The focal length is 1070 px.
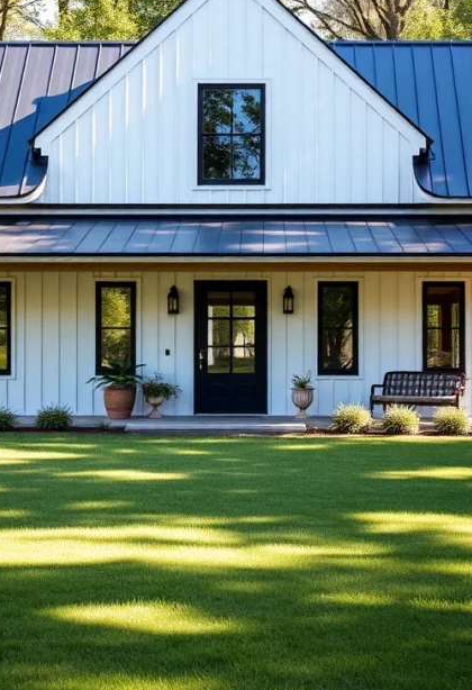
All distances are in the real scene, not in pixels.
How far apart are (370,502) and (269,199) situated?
34.1ft

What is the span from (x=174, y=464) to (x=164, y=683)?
726 cm

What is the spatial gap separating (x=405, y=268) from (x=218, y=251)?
302 cm

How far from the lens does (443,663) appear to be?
511 cm

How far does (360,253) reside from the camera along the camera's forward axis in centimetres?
1639

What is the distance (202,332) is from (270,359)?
1.26m

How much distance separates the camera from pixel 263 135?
18929 mm

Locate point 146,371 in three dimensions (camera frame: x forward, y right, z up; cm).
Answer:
(1855, -154, -45)

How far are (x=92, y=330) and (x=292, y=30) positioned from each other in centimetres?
643

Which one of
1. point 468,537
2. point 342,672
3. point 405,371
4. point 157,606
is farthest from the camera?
point 405,371

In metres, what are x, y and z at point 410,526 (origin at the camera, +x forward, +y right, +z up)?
(8.33, 1.33, -1.38)

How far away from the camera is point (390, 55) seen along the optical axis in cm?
2134

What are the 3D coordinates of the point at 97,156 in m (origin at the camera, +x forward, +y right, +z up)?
(18.98, -2.49, 3.37)

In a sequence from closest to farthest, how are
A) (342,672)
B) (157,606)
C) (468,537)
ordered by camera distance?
(342,672), (157,606), (468,537)

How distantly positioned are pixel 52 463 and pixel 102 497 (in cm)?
268

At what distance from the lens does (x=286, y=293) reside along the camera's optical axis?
1836cm

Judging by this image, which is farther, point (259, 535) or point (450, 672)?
point (259, 535)

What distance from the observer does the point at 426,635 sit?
18.1 ft

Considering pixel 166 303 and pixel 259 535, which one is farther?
pixel 166 303

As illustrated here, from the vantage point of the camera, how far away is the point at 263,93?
18.9m

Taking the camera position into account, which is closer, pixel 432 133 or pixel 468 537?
pixel 468 537

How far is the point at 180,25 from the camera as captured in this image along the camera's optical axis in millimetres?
18845

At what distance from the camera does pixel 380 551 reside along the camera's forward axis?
745cm
